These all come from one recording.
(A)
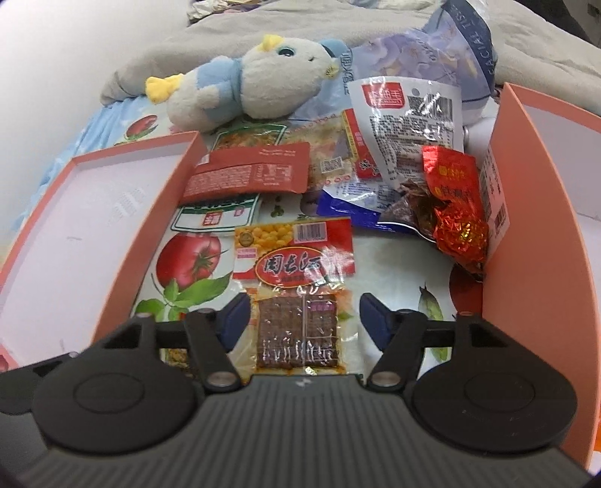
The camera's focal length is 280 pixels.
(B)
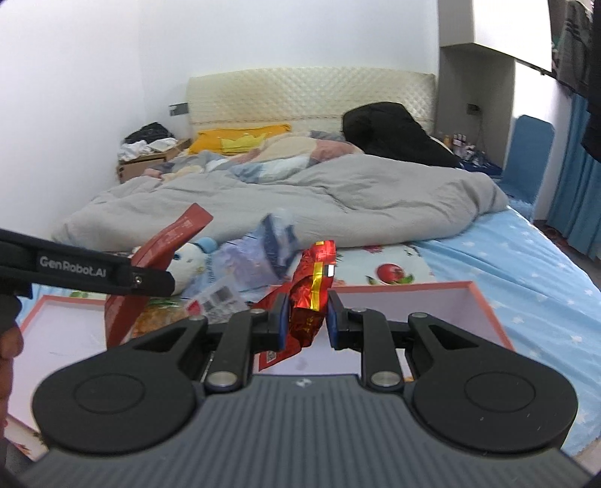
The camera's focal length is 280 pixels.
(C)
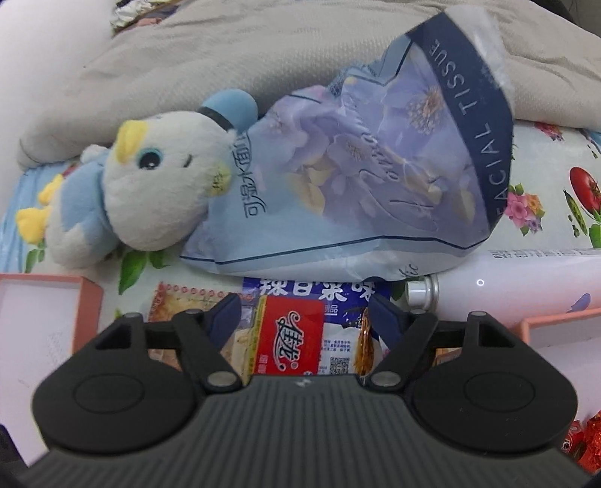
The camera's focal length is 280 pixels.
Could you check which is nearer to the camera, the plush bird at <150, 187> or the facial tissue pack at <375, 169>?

facial tissue pack

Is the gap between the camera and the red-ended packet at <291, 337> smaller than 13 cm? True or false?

false

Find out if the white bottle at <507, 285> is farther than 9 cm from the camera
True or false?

true

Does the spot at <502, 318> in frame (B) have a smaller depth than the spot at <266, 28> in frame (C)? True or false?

false

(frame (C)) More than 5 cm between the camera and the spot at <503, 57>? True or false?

true

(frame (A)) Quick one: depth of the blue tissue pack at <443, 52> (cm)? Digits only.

20.0

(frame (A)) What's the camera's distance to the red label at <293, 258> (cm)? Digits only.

20.9

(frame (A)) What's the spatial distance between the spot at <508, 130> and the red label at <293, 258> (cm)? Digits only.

18.8

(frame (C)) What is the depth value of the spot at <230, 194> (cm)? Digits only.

19.6

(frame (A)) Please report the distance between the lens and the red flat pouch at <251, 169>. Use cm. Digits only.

24.9

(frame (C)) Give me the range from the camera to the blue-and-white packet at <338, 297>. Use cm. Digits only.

18.1

